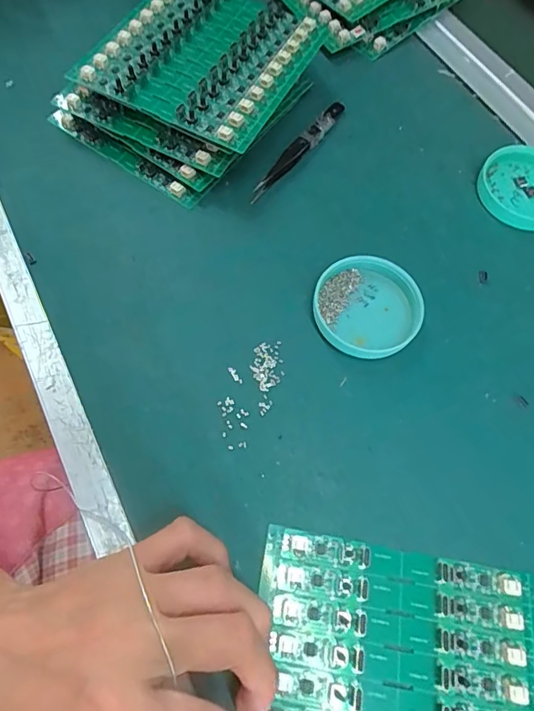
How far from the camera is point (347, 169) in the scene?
34.8 cm

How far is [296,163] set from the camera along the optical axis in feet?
1.130

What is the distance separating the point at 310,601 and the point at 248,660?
5.1 centimetres

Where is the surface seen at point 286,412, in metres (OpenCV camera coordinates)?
(0.011, 0.032, 0.275)

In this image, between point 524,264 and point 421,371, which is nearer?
point 421,371

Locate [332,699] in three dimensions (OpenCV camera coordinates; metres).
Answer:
(0.029, 0.152, 0.226)

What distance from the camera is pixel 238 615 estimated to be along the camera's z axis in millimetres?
203

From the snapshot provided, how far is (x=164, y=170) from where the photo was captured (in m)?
0.326

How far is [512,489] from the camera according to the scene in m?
0.268

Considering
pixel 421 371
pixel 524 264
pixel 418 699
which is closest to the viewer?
pixel 418 699

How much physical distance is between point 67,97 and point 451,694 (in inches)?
16.40

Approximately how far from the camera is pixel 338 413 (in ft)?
0.909

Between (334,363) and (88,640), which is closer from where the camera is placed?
(88,640)

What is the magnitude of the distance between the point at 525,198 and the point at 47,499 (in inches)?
16.96

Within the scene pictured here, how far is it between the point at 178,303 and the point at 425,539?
0.191m

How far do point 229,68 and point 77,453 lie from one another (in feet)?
0.887

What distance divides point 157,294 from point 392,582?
0.673ft

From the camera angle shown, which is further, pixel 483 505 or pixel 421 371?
pixel 421 371

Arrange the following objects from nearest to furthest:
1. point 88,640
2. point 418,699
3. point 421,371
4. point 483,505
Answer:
point 88,640, point 418,699, point 483,505, point 421,371

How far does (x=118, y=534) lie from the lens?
0.247m

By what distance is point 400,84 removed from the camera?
38.6 cm

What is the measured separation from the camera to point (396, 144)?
1.179 feet

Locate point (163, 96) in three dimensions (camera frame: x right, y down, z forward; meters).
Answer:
(-0.070, -0.175, 0.309)
